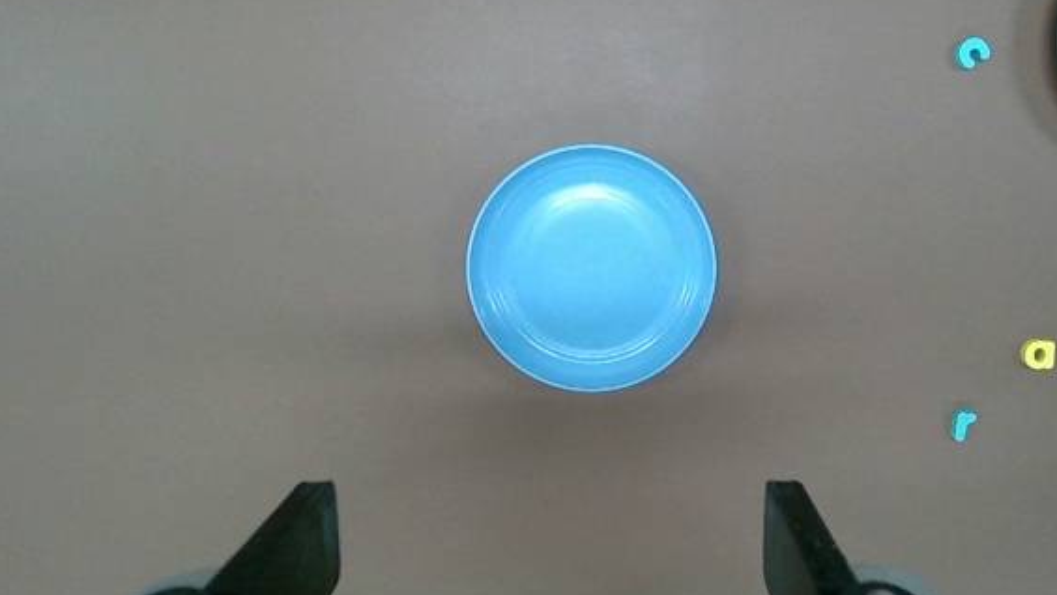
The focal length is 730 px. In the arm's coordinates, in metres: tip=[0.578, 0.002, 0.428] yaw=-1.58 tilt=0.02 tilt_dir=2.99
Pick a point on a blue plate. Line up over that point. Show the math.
Blue plate: at (590, 244)
Going straight down, the gripper lands at: (588, 243)
Error right in the image ≈ 0.001 m
Error up in the image ≈ 0.000 m
Image right, in the arm's axes = (cos(yaw), sin(yaw)) = (cos(-1.58), sin(-1.58)) = (-0.009, -1.000)
Image up, in the arm's axes = (-sin(yaw), cos(yaw)) = (1.000, -0.009)
Move = error right * image right + error up * image up = 0.001 * (-0.009, -1.000) + 0.000 * (1.000, -0.009) = (0.000, -0.001) m
Target = tip + move = (0.578, 0.002) + (0.000, -0.001) = (0.578, 0.001) m
Distance to move = sqrt(0.000^2 + (-0.001)^2) = 0.001 m
Lined up before the move (within 0.02 m)? 0.001 < 0.02, so yes
